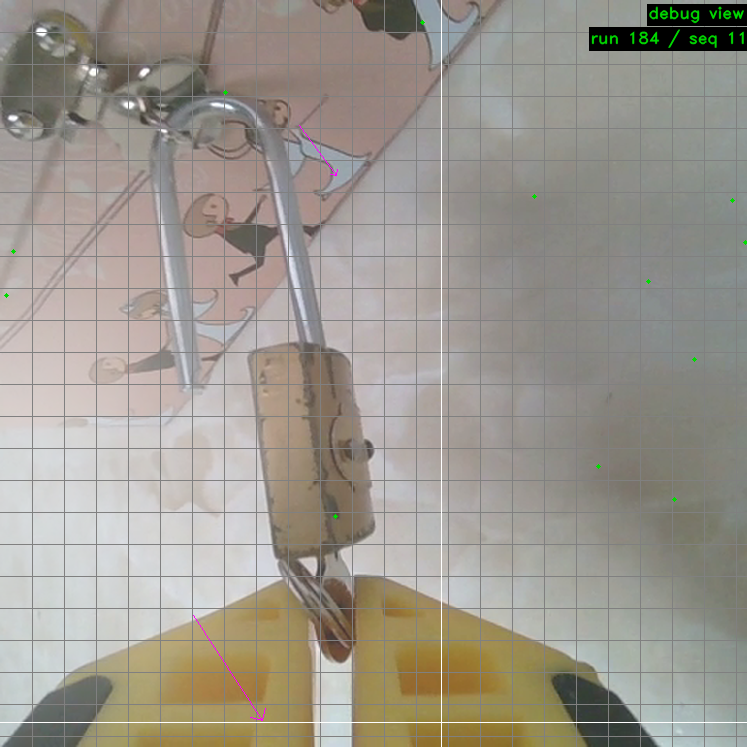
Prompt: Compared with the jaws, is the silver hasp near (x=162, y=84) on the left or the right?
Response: left

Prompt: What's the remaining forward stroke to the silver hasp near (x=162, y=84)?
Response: 4.7 cm

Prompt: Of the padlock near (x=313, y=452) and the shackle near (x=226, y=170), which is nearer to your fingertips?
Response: the padlock

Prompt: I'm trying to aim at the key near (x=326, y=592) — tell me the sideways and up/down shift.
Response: left 0.1 cm, up 1.3 cm

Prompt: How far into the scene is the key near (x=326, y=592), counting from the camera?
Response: 7.9 cm

